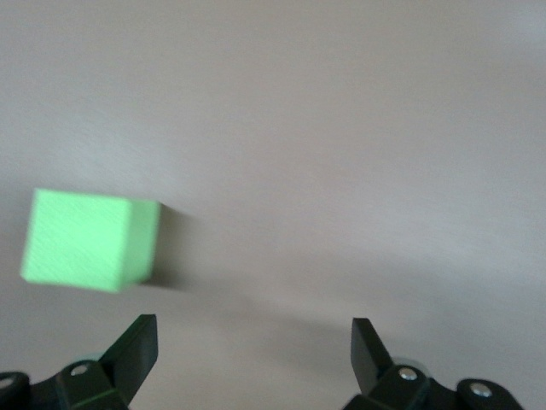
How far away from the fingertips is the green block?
12.5 centimeters
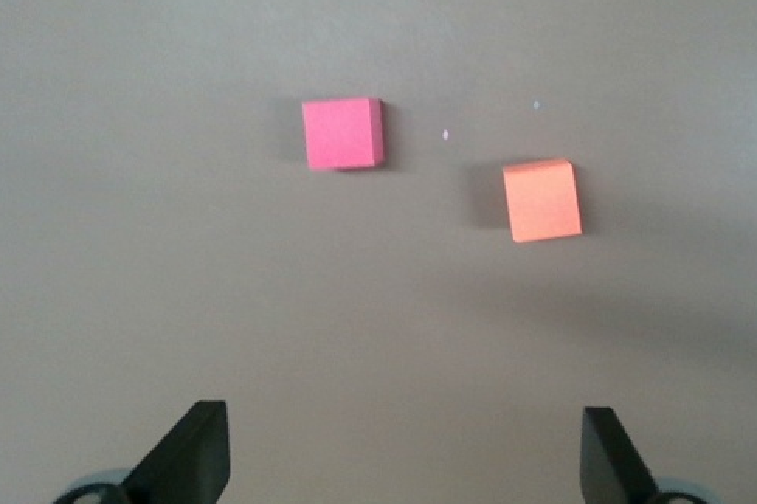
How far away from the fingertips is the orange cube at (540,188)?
38.1 centimeters
